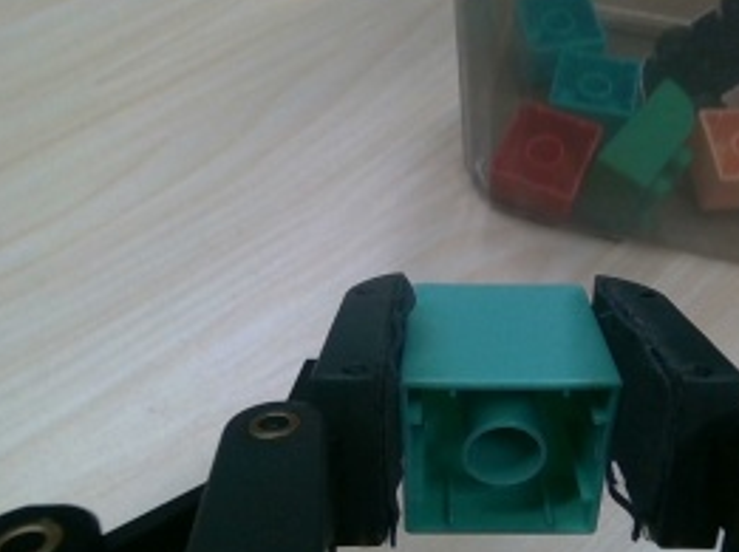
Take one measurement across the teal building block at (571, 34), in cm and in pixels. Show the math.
True size: about 2.0 cm
Edges: (522, 41), (601, 31)
Size in the image = sqrt((601 - 522)^2 + (41 - 31)^2) = 80 px
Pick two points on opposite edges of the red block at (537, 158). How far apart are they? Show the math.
True size: about 2.8 cm
Edges: (502, 144), (581, 175)
Size in the image = sqrt((581 - 502)^2 + (175 - 144)^2) = 85 px
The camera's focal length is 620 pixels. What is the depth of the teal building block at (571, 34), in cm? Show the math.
Depth = focal length * true size / size in the image = 620 * 2.0 / 80 = 15.5 cm
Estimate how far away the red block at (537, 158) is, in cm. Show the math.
Depth = focal length * true size / size in the image = 620 * 2.8 / 85 = 20.4 cm
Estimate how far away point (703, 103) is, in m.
0.158
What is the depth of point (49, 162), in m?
0.248
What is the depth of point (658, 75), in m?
0.154
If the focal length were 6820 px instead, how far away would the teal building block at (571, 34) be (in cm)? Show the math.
Depth = focal length * true size / size in the image = 6820 * 2.0 / 80 = 170.5 cm
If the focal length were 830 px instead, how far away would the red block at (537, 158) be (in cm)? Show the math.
Depth = focal length * true size / size in the image = 830 * 2.8 / 85 = 27.3 cm
